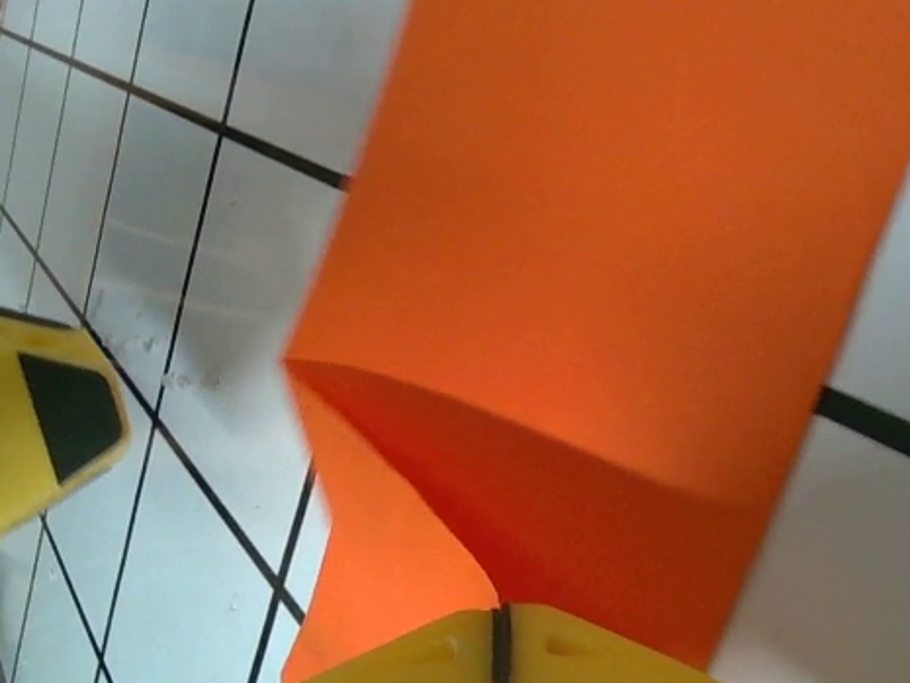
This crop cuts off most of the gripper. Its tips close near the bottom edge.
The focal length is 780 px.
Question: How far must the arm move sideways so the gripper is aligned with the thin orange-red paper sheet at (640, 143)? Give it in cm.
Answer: Looks like 2.2 cm to the right.

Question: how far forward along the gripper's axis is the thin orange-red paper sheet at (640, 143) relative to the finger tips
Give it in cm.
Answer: Approximately 5.8 cm.

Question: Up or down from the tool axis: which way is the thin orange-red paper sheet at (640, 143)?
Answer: Move up.

